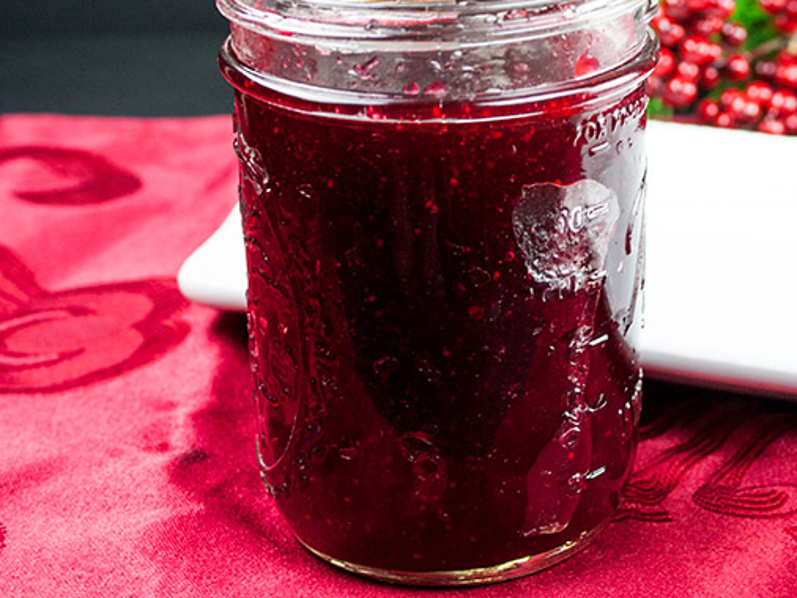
What is the distance between the jar rim at pixel [418, 0] and the glass jar base at pixel [463, 573], measured point to point? Answer in inches.

3.9

Tell me how far it is between the red berry cluster at pixel [793, 90] and the glass mason jar at pixel [440, 246]. Answer in inches.

9.9

Need depth of the jar rim from the camera. Answer in inches.

14.1

between the glass jar base and the red berry cluster at pixel [793, 90] which is further from camera

red berry cluster

Checking: how far is the glass mason jar from my camera right now? Answer in inches.

13.0

